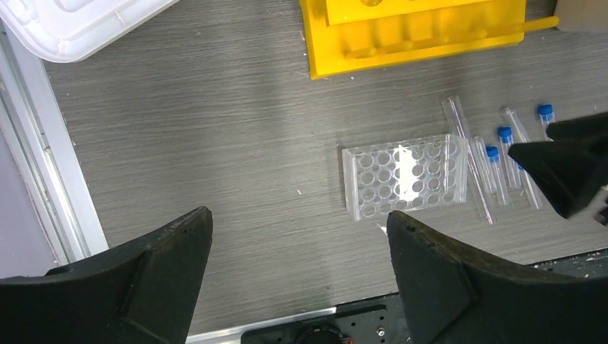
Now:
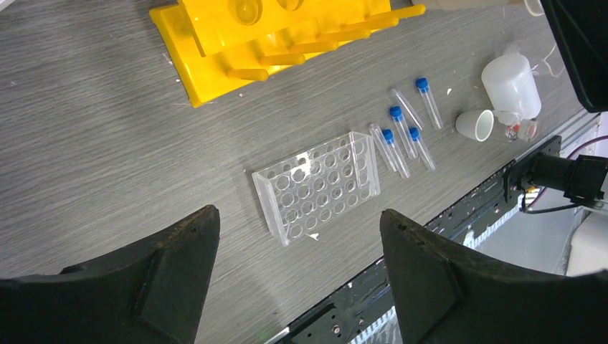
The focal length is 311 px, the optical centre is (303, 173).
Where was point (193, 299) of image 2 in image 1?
on the gripper
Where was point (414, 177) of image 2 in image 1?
[511, 209]
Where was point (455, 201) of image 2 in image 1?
[561, 257]
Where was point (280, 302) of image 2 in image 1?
[335, 279]
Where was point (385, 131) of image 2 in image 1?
[489, 148]
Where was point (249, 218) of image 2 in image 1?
[331, 188]
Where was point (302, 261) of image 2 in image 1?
[367, 249]
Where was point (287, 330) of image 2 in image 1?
[334, 309]
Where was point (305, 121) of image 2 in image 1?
[404, 116]
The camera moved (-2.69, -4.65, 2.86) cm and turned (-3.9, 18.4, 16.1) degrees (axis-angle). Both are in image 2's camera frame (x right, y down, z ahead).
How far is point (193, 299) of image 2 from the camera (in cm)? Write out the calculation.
In image 1: it moves with the camera, so can't triangulate
Depth ~ 11.3 cm
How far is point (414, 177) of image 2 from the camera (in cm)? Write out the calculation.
In image 1: (511, 209)
Lens distortion: small
Without the rotation = (511, 209) rotated by (3.9, -18.4, -16.1) degrees = (388, 146)
Parallax in y = 146 - 177 = -31 px
Pixels from centre = 146 - 173 = -27 px
Depth = (focal length * move down - pixels from centre * move ahead) / parallax = (311 * (-4.65) - (-27) * 2.86) / (-31) = (-1446.15 - (-77.22)) / (-31) = -1368.93 / (-31) = 44.2 cm
